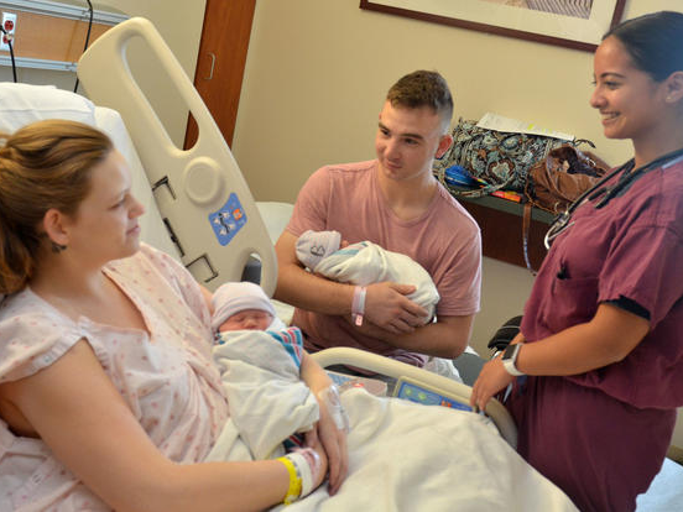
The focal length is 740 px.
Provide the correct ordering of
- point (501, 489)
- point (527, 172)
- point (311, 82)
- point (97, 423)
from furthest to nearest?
point (311, 82) > point (527, 172) > point (501, 489) > point (97, 423)

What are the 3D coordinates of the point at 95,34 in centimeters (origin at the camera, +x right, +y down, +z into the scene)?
(-102, -92, 311)

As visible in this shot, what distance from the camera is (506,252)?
12.8ft

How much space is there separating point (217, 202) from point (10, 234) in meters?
0.91

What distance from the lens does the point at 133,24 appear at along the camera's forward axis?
2130mm

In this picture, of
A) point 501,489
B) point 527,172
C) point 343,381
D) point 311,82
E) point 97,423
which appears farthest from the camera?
point 311,82

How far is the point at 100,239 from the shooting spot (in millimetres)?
1256

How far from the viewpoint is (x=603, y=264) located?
62.0 inches

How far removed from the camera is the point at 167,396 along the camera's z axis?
4.29ft

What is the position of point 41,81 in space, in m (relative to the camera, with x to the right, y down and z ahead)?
(-1.23, -0.72, 3.07)

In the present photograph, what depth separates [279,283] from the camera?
2157mm

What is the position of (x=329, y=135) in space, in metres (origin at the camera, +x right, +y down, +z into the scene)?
(-0.07, -0.70, 4.32)

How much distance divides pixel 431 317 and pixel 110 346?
1085 millimetres

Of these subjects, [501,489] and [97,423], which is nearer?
[97,423]

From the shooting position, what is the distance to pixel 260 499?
1.26 metres

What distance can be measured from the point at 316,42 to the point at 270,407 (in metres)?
3.24

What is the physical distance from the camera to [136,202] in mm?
1325

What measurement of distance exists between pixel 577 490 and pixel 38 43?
2428mm

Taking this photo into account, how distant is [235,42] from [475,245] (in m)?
2.61

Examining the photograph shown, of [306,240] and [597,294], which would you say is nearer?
[597,294]

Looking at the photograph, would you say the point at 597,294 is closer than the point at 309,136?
Yes

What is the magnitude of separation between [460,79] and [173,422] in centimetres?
305

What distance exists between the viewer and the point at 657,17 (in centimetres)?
157
